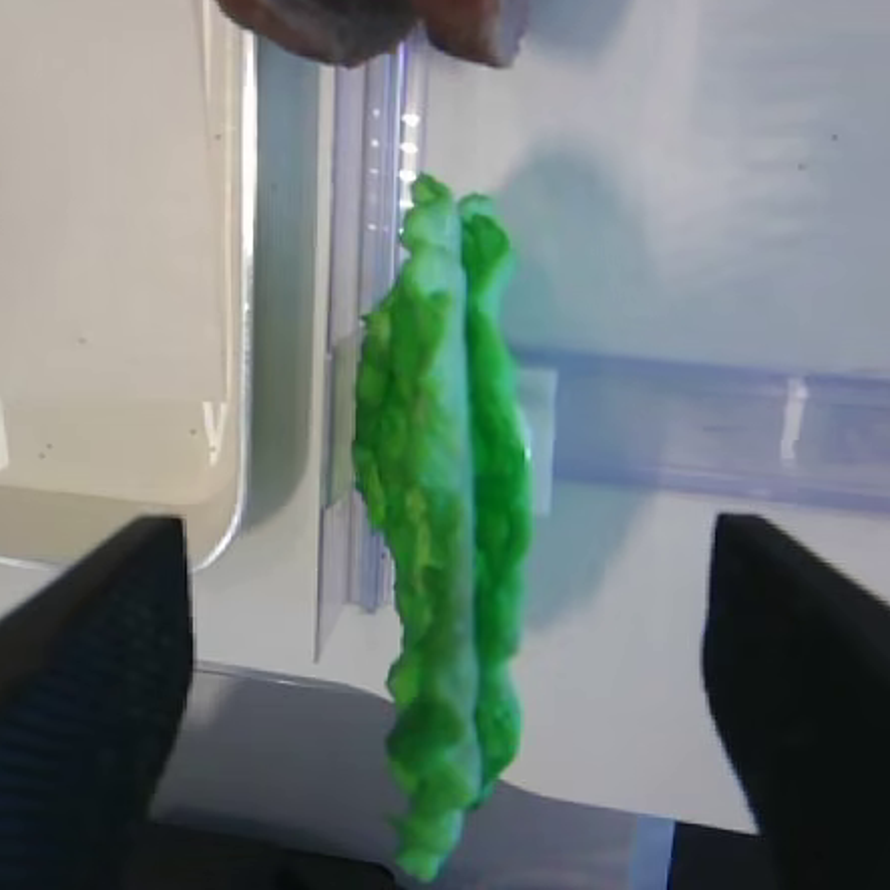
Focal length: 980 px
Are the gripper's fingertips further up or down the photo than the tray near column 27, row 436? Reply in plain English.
The gripper's fingertips are further down in the photo.
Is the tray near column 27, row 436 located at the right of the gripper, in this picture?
Nope.
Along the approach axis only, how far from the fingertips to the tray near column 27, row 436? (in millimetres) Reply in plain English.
141 millimeters from the fingertips.
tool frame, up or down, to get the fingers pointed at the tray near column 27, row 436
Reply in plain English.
You'd move down.
